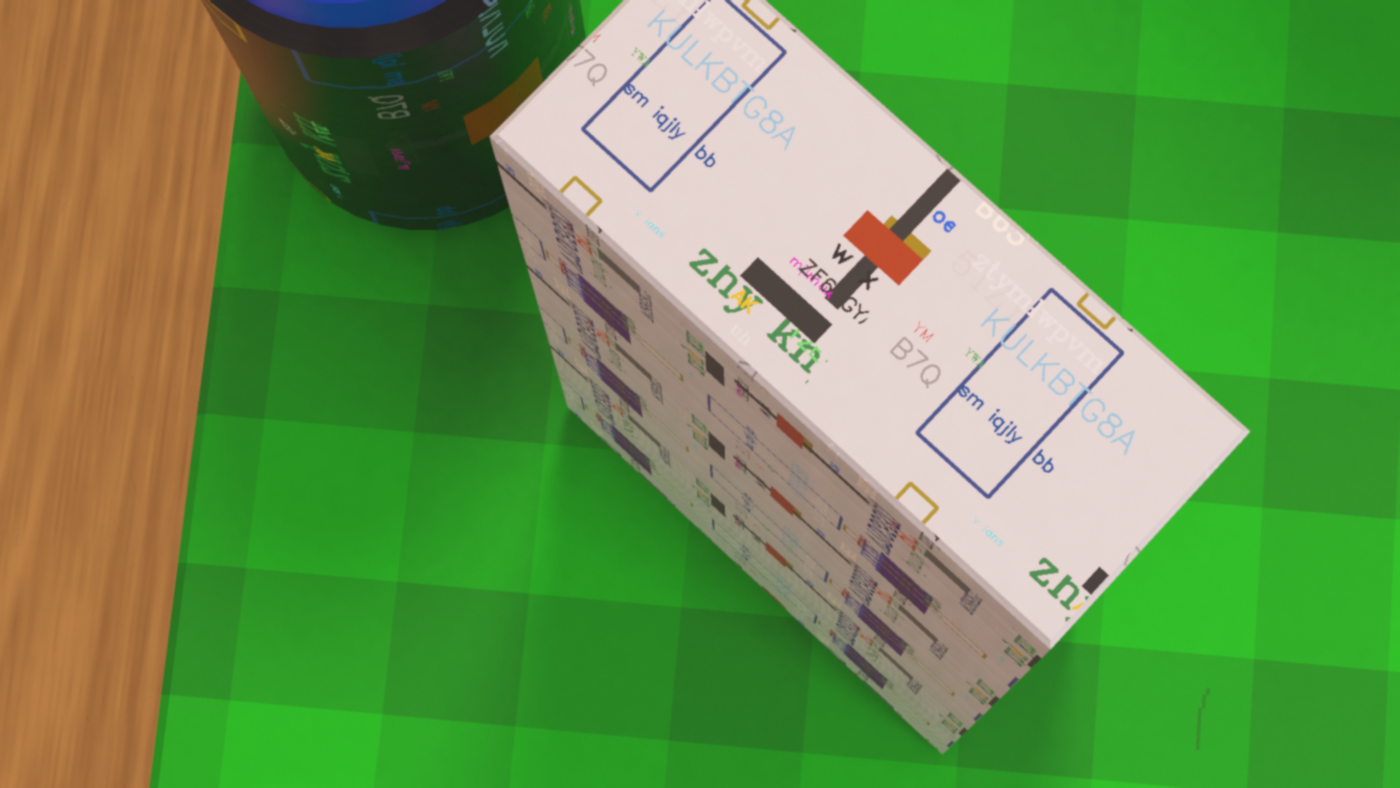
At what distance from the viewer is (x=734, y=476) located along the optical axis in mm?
432

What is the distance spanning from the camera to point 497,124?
1.579 ft

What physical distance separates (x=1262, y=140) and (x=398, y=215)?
16.0cm

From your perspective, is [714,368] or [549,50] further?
[549,50]

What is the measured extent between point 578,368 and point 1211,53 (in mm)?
147

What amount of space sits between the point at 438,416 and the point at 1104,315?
0.20m

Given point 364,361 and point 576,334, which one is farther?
point 364,361

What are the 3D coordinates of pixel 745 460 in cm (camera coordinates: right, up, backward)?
(0.6, -0.9, -40.9)

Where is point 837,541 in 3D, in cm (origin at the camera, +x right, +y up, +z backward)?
(1.9, -2.1, -40.4)

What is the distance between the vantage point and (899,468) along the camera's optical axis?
1.134 feet

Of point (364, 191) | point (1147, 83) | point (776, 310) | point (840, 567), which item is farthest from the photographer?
point (1147, 83)

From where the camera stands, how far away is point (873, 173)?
0.35 metres

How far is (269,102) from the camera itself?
0.48 metres

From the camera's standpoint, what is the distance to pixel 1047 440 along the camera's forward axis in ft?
1.14

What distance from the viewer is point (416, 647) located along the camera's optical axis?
0.52 m

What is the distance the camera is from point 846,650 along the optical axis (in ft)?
1.64

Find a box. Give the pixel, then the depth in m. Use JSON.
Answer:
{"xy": [841, 352], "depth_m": 0.349}

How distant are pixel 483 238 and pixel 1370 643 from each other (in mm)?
177
